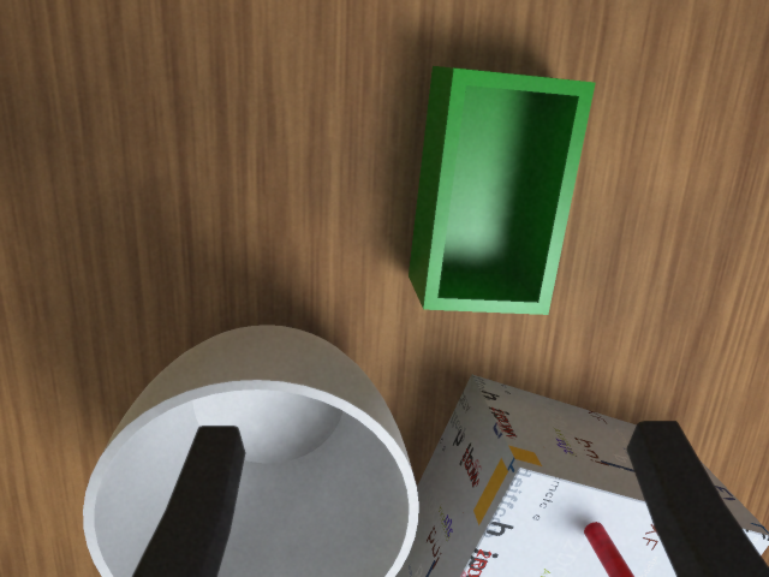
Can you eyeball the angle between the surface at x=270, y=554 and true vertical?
11 deg.
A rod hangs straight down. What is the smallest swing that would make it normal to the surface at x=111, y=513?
88 deg.
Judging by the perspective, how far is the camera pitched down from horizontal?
68 deg.
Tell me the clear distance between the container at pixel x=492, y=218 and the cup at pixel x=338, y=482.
3 cm.
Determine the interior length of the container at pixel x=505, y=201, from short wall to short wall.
7 cm.
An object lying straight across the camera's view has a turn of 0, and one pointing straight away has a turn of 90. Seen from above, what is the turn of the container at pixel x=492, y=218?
85 deg.
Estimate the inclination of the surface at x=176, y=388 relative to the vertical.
0 deg.
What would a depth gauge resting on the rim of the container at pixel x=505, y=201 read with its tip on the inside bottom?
3 cm.
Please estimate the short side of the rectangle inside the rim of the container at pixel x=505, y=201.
4 cm.
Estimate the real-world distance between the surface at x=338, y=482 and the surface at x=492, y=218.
12 cm.
